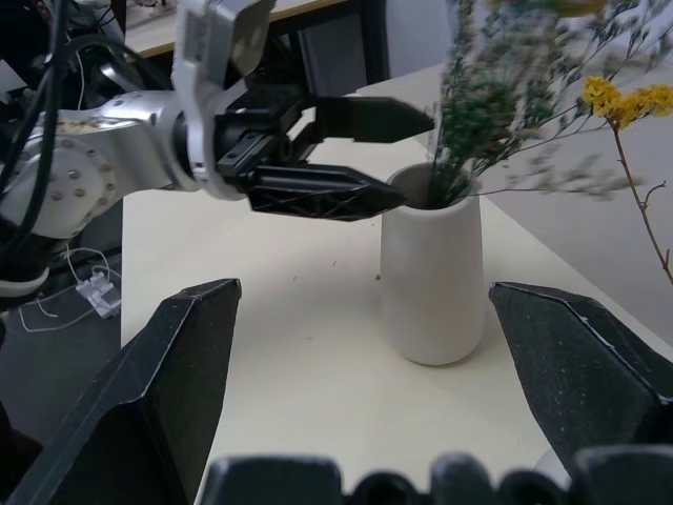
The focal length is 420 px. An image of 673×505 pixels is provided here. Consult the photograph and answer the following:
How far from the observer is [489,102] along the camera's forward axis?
19.3cm

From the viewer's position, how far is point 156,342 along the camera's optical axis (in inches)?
2.59

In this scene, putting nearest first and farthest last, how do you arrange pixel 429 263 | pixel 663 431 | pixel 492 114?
pixel 663 431
pixel 492 114
pixel 429 263

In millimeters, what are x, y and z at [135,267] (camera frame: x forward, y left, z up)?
(459, 217, -19)

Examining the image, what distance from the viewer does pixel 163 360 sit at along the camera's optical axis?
0.062 m

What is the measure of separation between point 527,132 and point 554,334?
15.2 centimetres

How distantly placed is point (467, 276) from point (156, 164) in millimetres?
209

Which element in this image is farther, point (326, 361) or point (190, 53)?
point (326, 361)

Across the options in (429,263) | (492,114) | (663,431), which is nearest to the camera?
(663,431)

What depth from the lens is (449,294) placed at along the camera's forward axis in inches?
10.69

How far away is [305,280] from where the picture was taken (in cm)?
40.3

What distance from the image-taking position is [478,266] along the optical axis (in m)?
0.278

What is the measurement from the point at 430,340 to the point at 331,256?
156mm

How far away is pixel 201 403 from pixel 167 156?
0.210m

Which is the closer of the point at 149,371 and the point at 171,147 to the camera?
the point at 149,371

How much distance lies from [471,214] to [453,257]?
2.8cm

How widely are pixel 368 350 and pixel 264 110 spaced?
0.669ft

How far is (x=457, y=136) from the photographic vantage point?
0.210 m

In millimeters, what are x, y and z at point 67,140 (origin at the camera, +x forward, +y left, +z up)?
(233, 149, 63)

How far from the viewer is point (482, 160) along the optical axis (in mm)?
216

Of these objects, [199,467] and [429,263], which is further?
[429,263]

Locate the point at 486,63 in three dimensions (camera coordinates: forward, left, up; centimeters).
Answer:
(18.4, -6.9, 8.3)

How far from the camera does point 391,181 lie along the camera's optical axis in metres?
0.255
